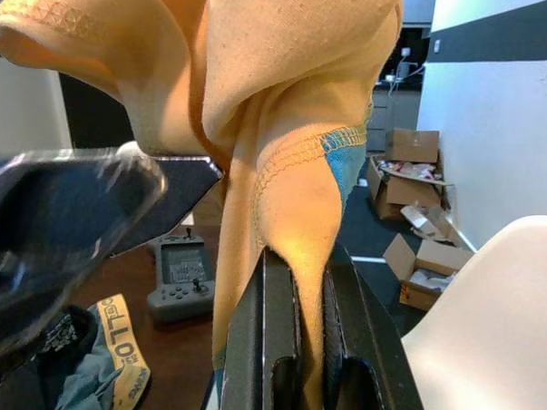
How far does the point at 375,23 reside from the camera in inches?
3.04

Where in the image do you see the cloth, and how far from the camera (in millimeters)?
(288, 190), 87 millimeters

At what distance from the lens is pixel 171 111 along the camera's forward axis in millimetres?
116

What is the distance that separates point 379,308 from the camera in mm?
73

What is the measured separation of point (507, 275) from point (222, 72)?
2.377 ft

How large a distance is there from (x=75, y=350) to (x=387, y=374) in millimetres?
433

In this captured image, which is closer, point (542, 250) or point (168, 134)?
point (168, 134)

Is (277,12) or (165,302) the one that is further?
(165,302)

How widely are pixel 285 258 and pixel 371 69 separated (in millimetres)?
61

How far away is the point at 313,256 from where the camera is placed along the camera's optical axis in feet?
0.257

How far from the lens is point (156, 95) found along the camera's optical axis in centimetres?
11.5

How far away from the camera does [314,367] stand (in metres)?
0.070

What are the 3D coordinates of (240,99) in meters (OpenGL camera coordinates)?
(-0.009, 0.029, -0.099)

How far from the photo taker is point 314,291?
0.246ft

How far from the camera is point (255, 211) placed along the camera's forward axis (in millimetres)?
98

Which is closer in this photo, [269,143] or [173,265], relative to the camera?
[269,143]

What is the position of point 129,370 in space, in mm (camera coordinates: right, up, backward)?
(-151, -173, -390)

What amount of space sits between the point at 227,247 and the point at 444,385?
0.752 meters
